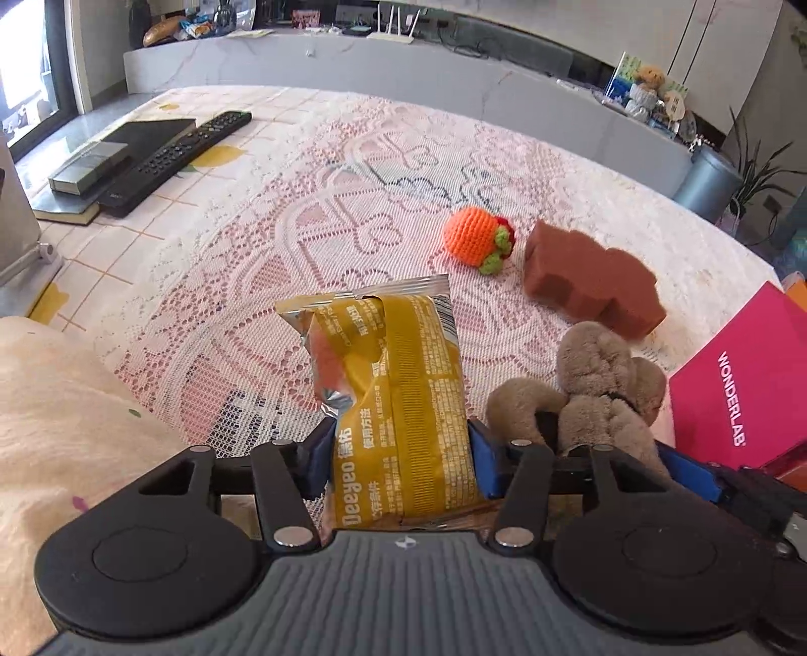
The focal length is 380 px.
Which way should the brown sponge @ (575,276) slide to get farther from the centre of the photo, left or right?
(A) left (B) right
=> B
From the camera's spot, on which side of the yellow snack pack @ (382,347) should I tell someone to look for the brown sponge @ (575,276), right or left?
(A) left (B) right
=> B
If the camera fired its flash, would the yellow snack pack @ (382,347) catch less of that light than the brown sponge @ (575,276)?
(A) no (B) yes
=> A
Would a stick that only spans the distance from the camera to the plush toy @ (477,237) be long enough to touch the yellow snack pack @ (382,347) from the camera?
(A) no (B) yes
=> B
